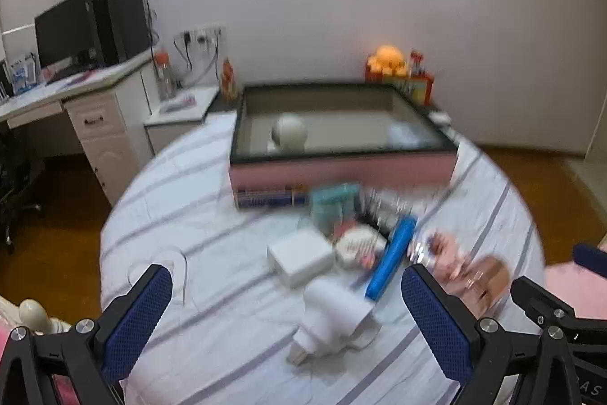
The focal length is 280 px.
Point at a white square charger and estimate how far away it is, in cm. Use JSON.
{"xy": [300, 257], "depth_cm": 23.2}
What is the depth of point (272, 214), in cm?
29.8
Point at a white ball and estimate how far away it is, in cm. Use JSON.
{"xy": [288, 130], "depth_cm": 31.5}
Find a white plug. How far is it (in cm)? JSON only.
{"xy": [331, 317], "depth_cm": 16.7}
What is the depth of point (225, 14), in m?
1.186
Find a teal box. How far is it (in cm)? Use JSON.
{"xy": [333, 200], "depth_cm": 25.8}
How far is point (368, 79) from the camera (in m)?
1.324
